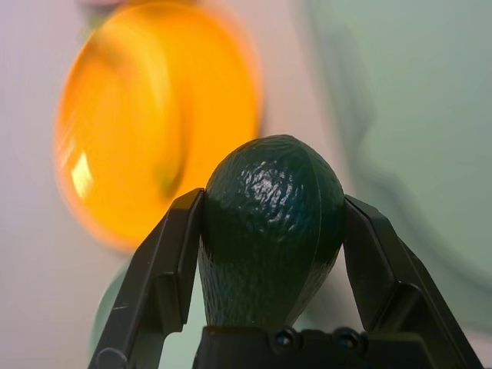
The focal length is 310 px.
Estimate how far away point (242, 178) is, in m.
0.11
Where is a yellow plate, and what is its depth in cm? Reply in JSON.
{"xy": [161, 99], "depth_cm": 23.6}
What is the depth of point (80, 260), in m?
0.31
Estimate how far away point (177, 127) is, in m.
0.23
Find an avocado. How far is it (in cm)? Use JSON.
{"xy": [272, 232], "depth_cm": 9.9}
